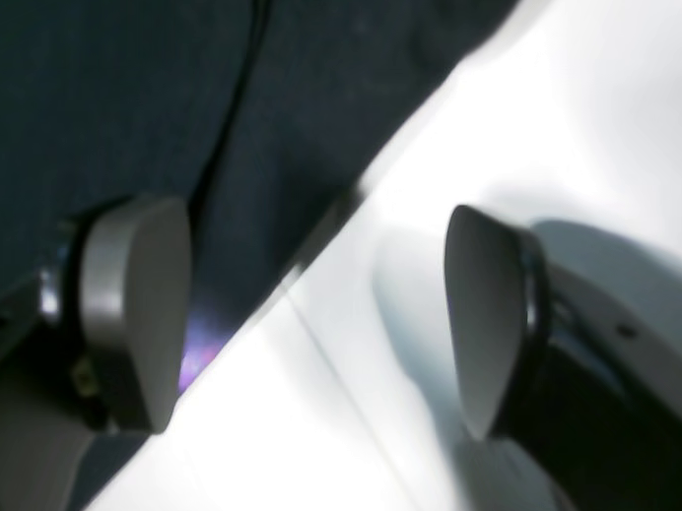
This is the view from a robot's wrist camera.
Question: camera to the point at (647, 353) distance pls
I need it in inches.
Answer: 2.8 inches.

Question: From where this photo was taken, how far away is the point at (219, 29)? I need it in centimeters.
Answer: 19.6 centimeters.

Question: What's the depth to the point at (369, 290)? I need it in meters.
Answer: 0.171 meters.

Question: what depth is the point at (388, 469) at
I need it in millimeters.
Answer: 175 millimeters.

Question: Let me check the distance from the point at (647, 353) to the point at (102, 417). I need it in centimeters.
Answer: 8.5 centimeters.

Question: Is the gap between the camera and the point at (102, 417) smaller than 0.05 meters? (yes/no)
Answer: No.

